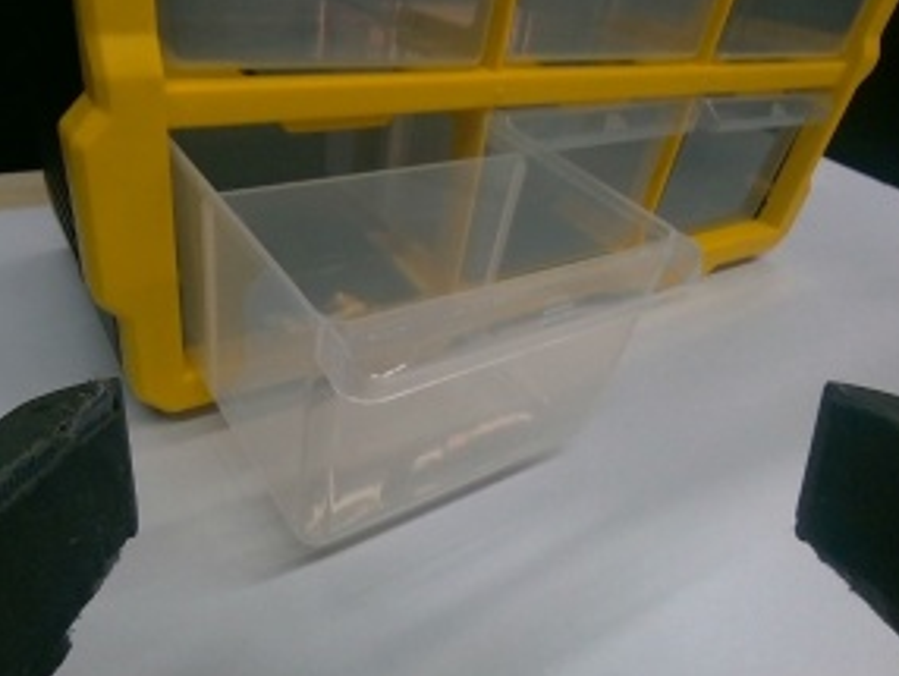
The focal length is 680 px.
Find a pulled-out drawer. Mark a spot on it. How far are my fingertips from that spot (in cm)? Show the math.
Where the fingertips would meet: pixel (463, 404), depth ≈ 11.4 cm
Pulled-out drawer: pixel (432, 325), depth ≈ 14.6 cm
Forward = object depth - fingertip depth = 14.6 - 11.4 = 3.2 cm
Right of the fingertips ≈ -0.4 cm
Down from the fingertips ≈ -1.5 cm
Distance = sqrt(forward^2 + right^2 + down^2) = sqrt(3.2^2 + (-0.4)^2 + (-1.5)^2) = 3.6 cm
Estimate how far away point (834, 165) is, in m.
0.602
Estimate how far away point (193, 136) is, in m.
0.206
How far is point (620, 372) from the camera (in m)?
0.319
